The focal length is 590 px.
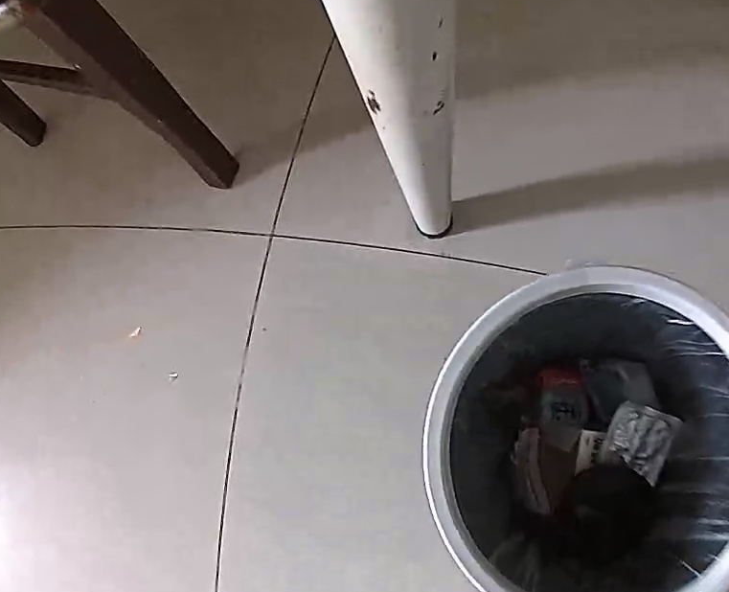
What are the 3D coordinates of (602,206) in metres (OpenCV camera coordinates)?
(0.264, -0.112, 0.635)

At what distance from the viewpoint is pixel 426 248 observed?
65.6 cm

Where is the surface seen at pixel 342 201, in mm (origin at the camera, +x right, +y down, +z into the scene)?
(-28, -111, 687)

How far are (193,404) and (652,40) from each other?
2.438 feet

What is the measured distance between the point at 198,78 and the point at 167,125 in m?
0.24

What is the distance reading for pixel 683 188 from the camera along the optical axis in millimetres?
624

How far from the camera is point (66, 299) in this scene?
2.414ft

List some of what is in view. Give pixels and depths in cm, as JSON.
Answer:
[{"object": "cream tiled floor", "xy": [52, 390], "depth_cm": 71.1}, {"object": "trash bin", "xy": [605, 455], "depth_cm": 43.2}]

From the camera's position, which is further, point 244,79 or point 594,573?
point 244,79

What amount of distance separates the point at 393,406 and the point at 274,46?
20.40 inches

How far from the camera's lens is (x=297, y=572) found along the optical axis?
1.964 ft

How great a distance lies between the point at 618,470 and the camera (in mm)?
431

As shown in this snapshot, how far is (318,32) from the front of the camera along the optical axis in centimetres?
75.9

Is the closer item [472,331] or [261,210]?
[472,331]

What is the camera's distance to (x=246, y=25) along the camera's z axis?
78.6 centimetres

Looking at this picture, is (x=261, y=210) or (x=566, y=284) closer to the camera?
(x=566, y=284)

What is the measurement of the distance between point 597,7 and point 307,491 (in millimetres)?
727

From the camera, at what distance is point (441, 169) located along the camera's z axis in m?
0.49
